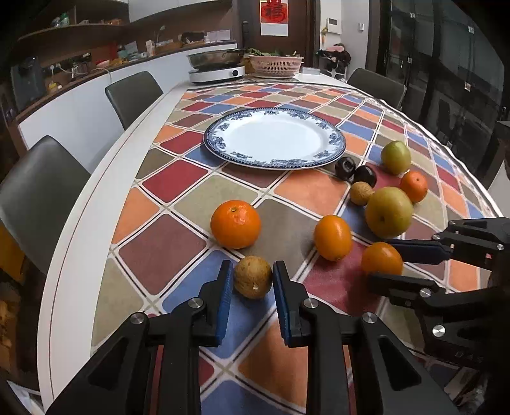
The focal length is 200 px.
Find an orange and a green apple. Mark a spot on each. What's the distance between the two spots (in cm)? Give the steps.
Orange: at (234, 221), depth ≈ 14.5 cm
Green apple: at (388, 212), depth ≈ 13.8 cm
Difference across the image ≈ 12.9 cm
Depth difference = 14.5 - 13.8 = 0.7 cm
Total distance = sqrt(difference across the image^2 + depth difference^2) = sqrt(12.9^2 + 0.7^2) = 12.9 cm
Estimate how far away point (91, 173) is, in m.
0.759
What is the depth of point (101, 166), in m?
0.280
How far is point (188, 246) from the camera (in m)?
0.168
